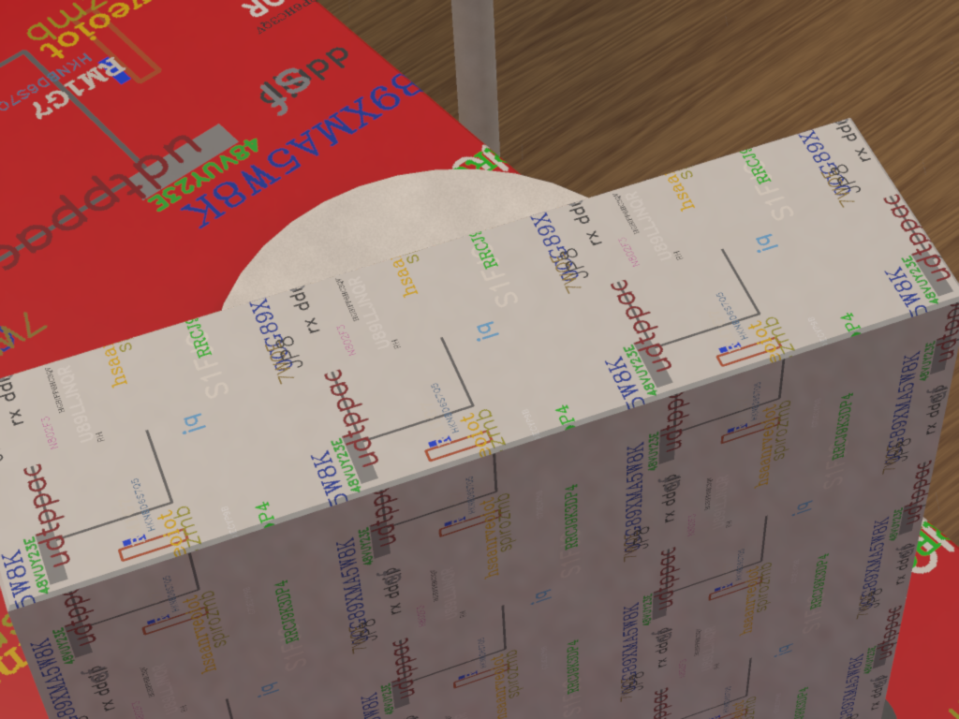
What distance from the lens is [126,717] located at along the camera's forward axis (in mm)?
486

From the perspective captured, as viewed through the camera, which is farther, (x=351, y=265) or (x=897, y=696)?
(x=351, y=265)

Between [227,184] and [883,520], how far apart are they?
453mm

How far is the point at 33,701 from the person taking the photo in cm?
79.0

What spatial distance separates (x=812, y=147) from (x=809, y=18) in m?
1.419

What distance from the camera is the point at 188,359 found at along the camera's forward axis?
18.78 inches

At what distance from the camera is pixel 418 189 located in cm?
90.2

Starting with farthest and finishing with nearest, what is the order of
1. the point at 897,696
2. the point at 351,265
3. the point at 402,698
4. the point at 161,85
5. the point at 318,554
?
the point at 161,85 → the point at 351,265 → the point at 897,696 → the point at 402,698 → the point at 318,554

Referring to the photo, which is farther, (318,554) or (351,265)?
(351,265)

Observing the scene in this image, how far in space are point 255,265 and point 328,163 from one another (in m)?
0.077

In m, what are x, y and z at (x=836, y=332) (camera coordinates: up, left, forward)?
(0.006, -0.074, 0.475)

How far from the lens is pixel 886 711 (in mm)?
726

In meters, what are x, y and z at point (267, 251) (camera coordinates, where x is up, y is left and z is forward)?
(0.042, 0.081, 0.883)

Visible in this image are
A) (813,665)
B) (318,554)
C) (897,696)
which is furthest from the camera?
(897,696)

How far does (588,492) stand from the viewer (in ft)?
1.589

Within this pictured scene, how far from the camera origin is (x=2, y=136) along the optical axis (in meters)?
0.954

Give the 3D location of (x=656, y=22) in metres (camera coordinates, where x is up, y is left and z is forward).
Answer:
(0.279, -0.146, 1.896)

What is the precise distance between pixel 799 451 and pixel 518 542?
0.216 ft

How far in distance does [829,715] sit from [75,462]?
0.241m

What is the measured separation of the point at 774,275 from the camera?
48.5cm

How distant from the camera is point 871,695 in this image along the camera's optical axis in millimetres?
610

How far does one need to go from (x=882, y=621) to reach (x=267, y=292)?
1.180ft

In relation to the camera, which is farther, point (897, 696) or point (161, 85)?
point (161, 85)
